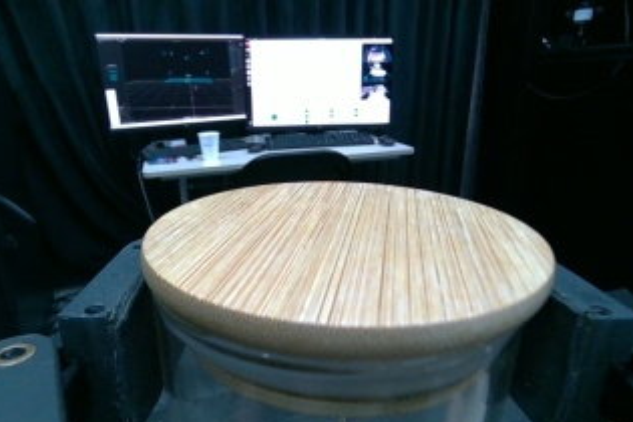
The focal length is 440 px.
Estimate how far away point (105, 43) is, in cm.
159.0
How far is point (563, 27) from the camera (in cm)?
121.0
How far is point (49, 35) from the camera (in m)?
1.767
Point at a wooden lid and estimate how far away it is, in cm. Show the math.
Location: (316, 270)
Endpoints: (145, 272), (553, 272)
Apparent size = 553 - 145 = 408 px
Real size ~ 6.6 cm
Distance from the camera = focal length * real size / apparent size = 440 * 6.6 / 408 = 7.1 cm
